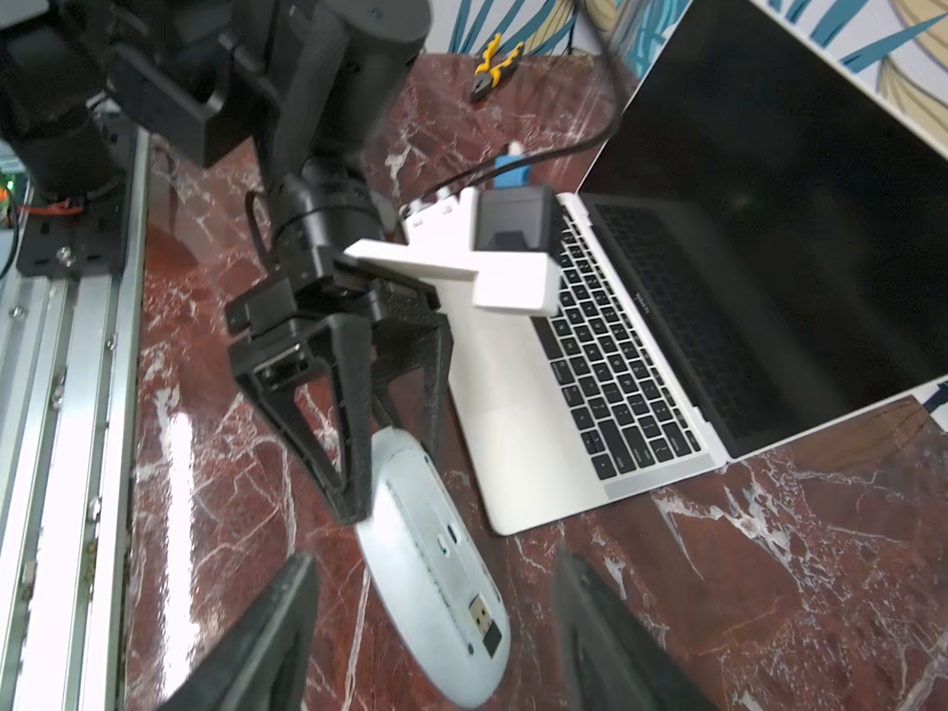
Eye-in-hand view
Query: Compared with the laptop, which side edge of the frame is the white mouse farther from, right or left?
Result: Right
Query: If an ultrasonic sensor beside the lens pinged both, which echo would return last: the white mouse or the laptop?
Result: The laptop
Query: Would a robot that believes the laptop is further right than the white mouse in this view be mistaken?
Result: No
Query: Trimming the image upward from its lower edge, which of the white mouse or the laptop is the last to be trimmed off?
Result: The laptop
